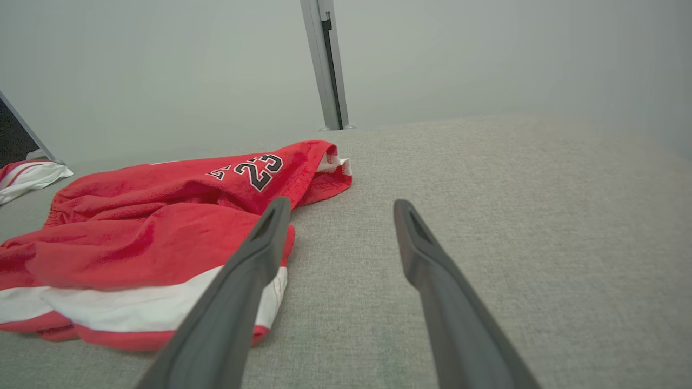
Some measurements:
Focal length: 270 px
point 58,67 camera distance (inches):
26.2
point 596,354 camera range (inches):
5.2
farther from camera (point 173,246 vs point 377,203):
point 377,203
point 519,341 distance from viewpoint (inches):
5.6
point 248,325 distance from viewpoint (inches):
2.7
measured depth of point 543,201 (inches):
8.6
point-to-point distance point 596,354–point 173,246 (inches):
10.4
